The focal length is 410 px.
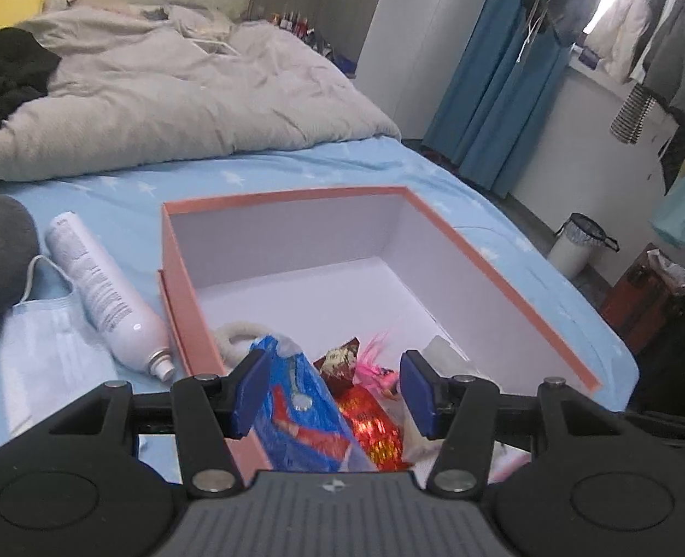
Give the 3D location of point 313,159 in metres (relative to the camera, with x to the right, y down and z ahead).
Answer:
(-0.053, -0.217, 0.727)

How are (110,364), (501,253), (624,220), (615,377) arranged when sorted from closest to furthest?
1. (110,364)
2. (615,377)
3. (501,253)
4. (624,220)

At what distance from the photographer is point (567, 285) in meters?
0.706

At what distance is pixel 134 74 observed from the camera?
2.102ft

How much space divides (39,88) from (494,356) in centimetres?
85.1

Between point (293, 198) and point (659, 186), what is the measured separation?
1.977 m

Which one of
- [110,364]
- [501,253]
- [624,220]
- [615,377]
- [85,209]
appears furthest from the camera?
[624,220]

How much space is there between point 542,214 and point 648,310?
1.013m

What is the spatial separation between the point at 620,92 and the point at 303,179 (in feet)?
6.036

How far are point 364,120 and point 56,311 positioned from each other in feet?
2.555

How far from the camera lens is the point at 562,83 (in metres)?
1.803

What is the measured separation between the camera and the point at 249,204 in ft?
1.344

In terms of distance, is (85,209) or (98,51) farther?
(98,51)

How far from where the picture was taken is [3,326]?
0.302 meters

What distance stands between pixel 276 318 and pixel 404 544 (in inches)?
15.99

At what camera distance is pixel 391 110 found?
2.083m

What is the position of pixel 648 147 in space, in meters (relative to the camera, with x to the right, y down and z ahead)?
(1.507, -0.623, 1.517)

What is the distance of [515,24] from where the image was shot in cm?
176.4

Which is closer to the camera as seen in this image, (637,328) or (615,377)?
(615,377)

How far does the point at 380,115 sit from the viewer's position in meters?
0.976

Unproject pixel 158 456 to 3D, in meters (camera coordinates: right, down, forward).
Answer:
(-0.151, 0.148, 0.292)

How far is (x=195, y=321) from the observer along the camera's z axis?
28.6 centimetres
